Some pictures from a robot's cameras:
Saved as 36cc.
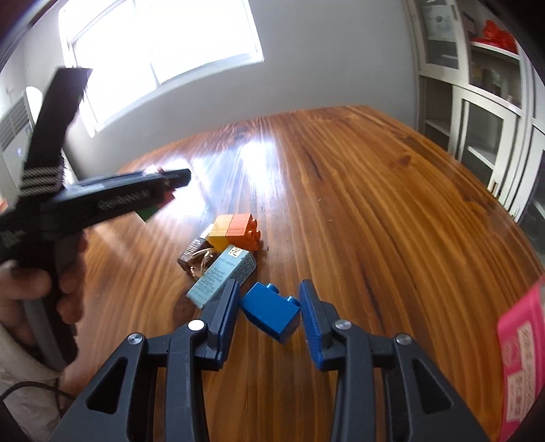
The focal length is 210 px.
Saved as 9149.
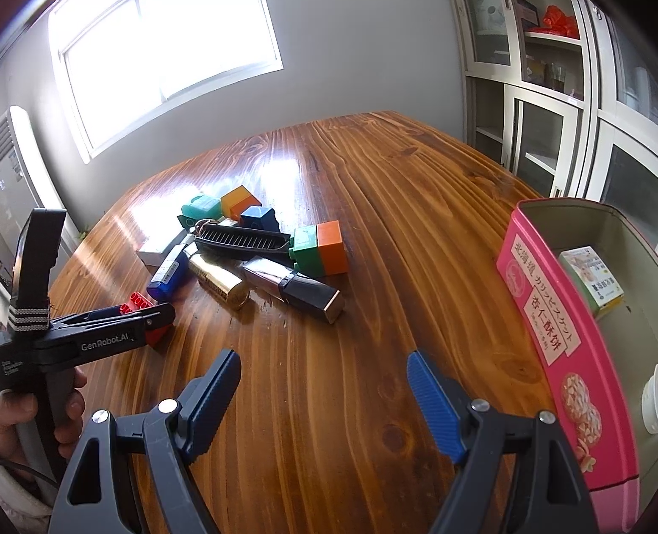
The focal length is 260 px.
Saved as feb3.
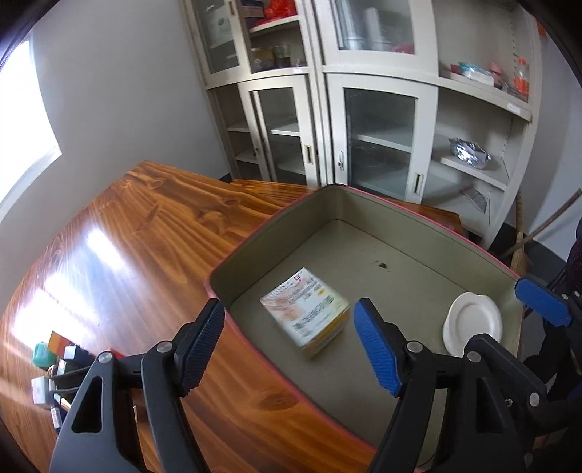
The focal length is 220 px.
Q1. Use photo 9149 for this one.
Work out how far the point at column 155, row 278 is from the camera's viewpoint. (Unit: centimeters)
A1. 22.3cm

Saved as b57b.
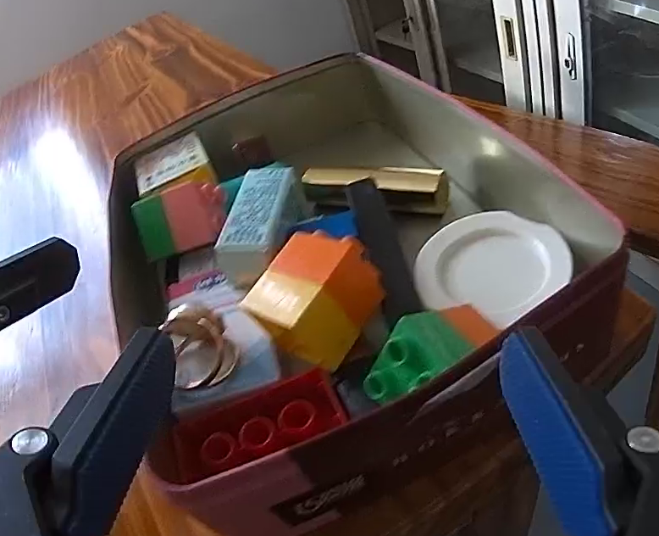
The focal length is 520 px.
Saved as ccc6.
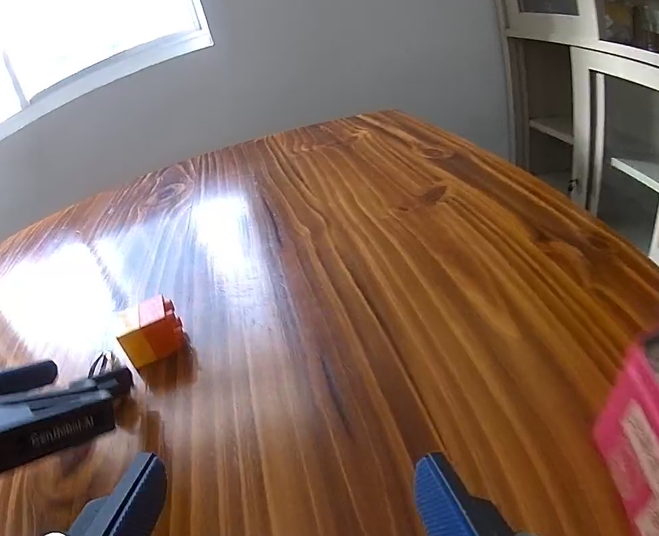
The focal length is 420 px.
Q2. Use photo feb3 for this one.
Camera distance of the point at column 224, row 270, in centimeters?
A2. 18.5cm

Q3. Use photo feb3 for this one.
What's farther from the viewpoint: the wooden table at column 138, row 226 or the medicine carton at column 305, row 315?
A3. the wooden table

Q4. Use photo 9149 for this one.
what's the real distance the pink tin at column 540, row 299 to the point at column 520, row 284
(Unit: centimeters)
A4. 2.8cm

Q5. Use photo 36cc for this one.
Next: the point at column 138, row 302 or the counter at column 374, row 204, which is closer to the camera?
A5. the point at column 138, row 302

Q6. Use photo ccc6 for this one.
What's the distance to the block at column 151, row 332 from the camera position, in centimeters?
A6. 25.8cm

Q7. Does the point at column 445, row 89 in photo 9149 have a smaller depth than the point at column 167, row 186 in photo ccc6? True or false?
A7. false

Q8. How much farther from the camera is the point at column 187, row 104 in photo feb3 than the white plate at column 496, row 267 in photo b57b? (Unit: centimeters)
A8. 89.8cm

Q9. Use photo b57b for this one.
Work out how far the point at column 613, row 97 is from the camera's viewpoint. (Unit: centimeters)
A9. 96.2cm

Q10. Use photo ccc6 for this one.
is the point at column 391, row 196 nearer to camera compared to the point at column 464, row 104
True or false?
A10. true

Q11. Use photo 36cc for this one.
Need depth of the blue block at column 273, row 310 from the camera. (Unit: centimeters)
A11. 10.5cm

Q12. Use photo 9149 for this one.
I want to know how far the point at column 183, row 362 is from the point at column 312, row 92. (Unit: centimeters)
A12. 131.3cm

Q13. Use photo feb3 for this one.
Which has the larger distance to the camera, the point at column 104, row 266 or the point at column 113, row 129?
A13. the point at column 113, row 129

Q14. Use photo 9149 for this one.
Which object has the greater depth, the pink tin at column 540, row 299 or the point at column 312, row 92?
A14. the point at column 312, row 92

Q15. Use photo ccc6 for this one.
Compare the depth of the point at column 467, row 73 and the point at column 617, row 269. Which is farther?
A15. the point at column 467, row 73

